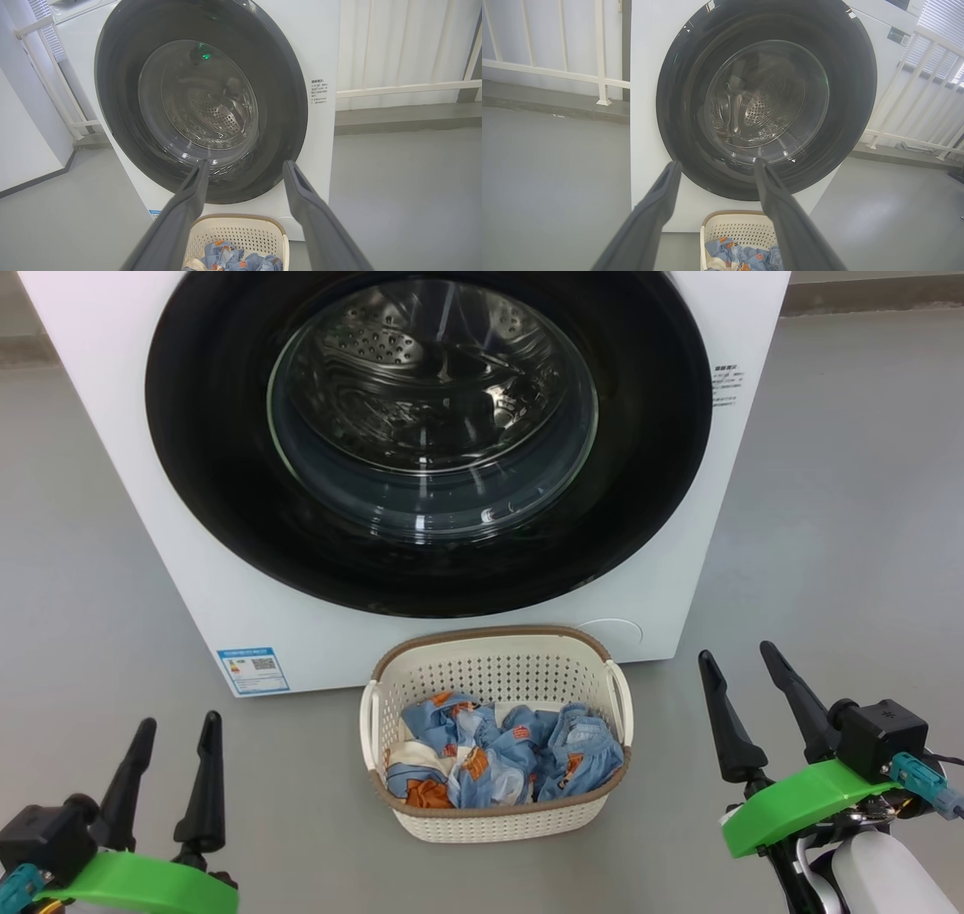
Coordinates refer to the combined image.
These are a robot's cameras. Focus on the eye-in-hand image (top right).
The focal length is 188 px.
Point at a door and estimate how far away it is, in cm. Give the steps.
Position in the image: (678, 112)
Edge pixels: (656, 100), (874, 100)
Apparent size = 874 − 656 = 218 px
True size ≈ 45.7 cm
Depth = focal length × true size ÷ apparent size = 188 × 45.7 ÷ 218 = 39.4 cm
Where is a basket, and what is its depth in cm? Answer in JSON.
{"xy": [742, 227], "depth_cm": 58.5}
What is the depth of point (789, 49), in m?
0.371
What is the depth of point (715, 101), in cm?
42.3
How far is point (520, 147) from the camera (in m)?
0.770
